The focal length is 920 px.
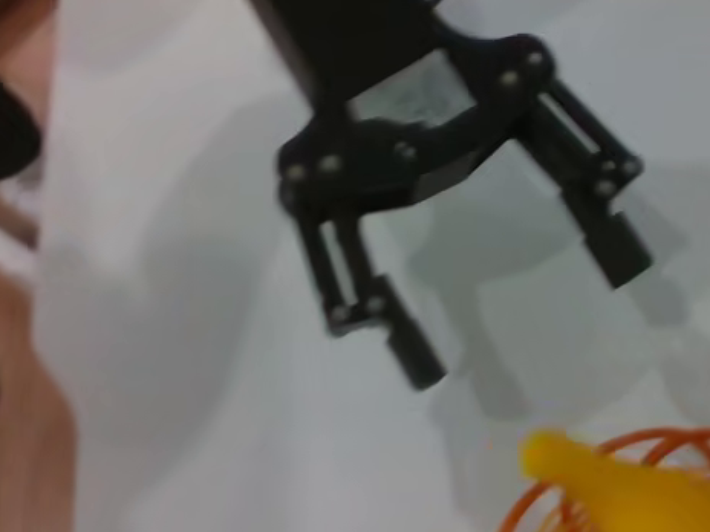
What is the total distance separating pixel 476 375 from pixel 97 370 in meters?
0.158

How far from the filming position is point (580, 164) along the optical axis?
0.231m

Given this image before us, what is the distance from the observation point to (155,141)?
1.486 ft

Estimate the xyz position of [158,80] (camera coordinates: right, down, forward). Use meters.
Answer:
(-0.100, -0.095, 0.478)

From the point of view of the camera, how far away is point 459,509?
309 millimetres

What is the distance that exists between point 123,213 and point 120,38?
0.410 ft

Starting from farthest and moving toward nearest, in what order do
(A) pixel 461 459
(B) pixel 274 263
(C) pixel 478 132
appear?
(B) pixel 274 263 → (A) pixel 461 459 → (C) pixel 478 132

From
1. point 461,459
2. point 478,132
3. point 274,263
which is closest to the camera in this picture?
point 478,132

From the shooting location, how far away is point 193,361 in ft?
1.224

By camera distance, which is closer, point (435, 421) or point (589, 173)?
point (589, 173)

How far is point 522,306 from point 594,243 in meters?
0.111

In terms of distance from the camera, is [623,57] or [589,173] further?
[623,57]

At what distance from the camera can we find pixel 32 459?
1233 millimetres

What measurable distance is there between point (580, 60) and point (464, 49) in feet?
0.661

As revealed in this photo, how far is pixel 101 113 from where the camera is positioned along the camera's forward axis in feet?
1.559

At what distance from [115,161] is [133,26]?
0.318ft

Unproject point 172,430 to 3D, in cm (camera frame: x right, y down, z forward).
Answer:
(-7.0, 6.3, 35.8)

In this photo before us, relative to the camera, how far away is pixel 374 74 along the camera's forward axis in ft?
0.732

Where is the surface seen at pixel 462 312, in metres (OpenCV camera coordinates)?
(0.041, 0.018, 0.352)

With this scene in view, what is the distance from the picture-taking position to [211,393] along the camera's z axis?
1.189ft

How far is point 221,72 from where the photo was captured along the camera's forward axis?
1.537 feet

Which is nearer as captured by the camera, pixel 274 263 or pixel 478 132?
pixel 478 132

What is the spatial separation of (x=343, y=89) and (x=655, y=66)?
21.8 centimetres
